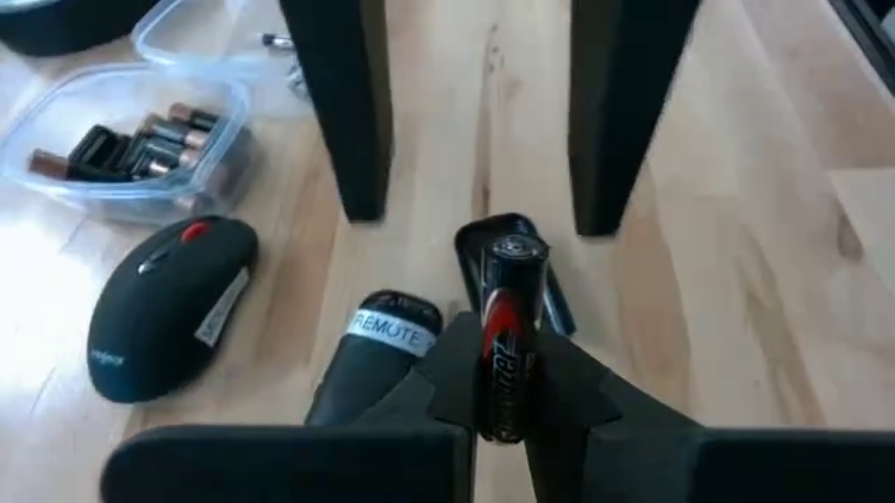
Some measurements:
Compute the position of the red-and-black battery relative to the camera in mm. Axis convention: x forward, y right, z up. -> [85, 9, -8]
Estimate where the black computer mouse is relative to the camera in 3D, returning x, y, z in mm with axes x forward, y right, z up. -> [218, -132, -13]
